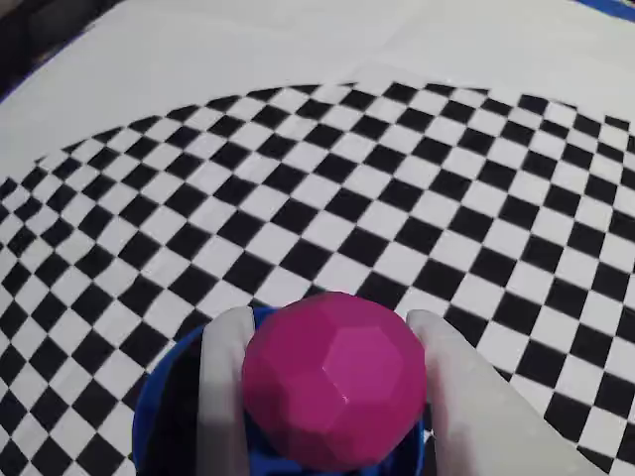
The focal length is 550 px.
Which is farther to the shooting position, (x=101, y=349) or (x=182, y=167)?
(x=182, y=167)

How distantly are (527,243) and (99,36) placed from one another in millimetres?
442

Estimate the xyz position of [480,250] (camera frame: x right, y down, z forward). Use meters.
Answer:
(0.062, 0.008, 0.267)

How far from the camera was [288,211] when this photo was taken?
0.288 meters

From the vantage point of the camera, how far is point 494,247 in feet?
0.880

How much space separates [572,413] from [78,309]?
24.7 cm

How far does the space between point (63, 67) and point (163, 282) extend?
0.303 m

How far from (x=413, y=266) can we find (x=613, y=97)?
22.0 centimetres

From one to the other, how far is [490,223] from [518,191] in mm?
30

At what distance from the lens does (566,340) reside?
23.1cm

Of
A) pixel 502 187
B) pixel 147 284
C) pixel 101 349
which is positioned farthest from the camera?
pixel 502 187

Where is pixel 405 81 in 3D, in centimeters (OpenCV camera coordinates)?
(3.3, -10.5, 36.2)

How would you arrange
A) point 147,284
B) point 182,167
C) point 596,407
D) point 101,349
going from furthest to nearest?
point 182,167 → point 147,284 → point 101,349 → point 596,407

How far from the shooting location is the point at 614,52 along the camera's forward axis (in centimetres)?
39.5

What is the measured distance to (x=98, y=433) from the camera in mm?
206

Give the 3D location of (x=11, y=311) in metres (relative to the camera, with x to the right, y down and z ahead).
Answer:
(-0.199, 0.045, 0.249)

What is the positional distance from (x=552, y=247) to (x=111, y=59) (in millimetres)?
390

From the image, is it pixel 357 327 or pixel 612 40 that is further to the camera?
pixel 612 40

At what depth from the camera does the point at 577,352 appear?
226 mm

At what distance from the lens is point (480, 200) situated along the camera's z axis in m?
0.290

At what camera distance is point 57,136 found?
35.1cm

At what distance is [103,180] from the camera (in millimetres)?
313

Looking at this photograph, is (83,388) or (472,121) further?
(472,121)
